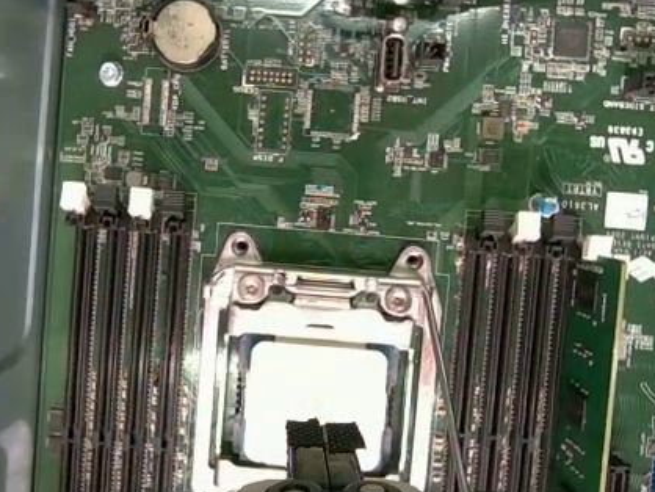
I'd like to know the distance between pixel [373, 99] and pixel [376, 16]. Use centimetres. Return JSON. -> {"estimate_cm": 2.7}
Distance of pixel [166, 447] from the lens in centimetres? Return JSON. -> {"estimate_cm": 20.3}
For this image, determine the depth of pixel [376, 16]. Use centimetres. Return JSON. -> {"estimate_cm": 19.5}
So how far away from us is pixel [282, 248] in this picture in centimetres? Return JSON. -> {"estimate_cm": 20.1}
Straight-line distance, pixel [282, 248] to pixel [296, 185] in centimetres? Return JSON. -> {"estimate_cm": 2.1}
